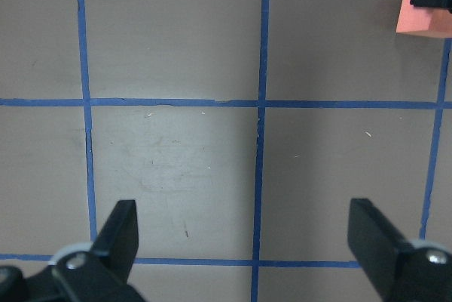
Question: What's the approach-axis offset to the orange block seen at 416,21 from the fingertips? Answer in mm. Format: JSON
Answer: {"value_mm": 276}

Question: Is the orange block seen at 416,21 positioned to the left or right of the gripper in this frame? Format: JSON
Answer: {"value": "right"}

